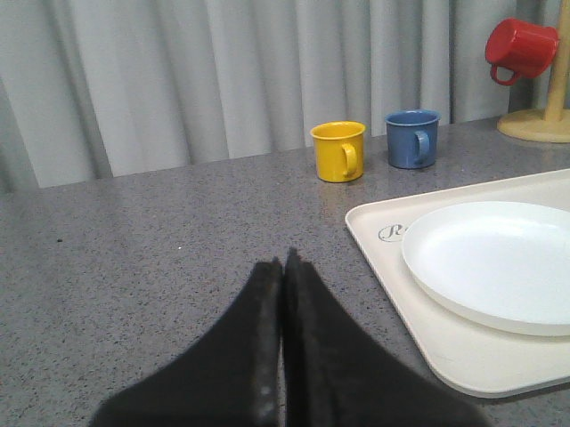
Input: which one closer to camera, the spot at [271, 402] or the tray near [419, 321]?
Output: spot at [271, 402]
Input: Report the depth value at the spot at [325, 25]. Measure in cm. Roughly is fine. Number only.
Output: 71
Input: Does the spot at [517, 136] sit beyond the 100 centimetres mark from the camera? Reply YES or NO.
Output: NO
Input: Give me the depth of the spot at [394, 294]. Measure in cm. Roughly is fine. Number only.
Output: 37
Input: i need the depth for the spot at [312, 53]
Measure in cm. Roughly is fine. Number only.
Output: 72
